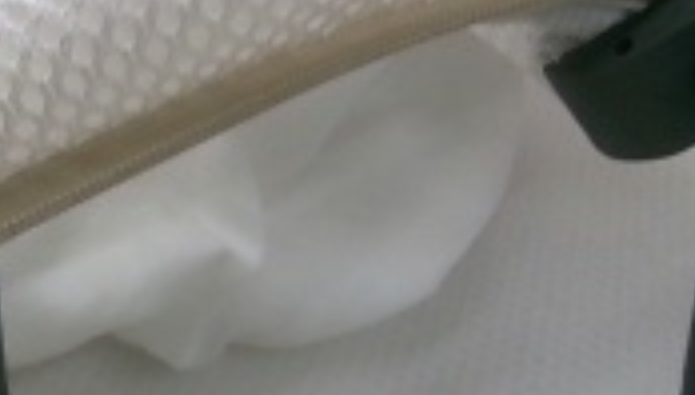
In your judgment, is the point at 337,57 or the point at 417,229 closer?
the point at 337,57

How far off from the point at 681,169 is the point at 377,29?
6.76 inches

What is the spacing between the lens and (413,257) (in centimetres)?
19.7

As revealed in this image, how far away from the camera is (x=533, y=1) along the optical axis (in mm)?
101

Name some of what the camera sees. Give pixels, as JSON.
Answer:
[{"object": "bunched white cloth", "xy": [293, 229]}]

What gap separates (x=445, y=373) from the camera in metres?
0.185

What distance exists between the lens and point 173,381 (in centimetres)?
17.3

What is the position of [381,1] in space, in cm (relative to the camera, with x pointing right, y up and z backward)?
(0.3, 2.0, -9.3)

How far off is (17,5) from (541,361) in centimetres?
14.0

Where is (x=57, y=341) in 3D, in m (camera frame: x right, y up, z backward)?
(-0.058, -0.029, -0.168)

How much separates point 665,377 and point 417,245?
0.197 ft

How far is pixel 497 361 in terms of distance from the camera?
189mm

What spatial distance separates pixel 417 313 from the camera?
0.643ft

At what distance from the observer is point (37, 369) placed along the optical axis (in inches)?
6.70

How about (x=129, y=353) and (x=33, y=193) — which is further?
(x=129, y=353)

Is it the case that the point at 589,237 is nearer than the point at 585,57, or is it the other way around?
the point at 585,57

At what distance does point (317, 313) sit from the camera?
0.184 meters

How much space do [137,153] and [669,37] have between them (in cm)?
7.5
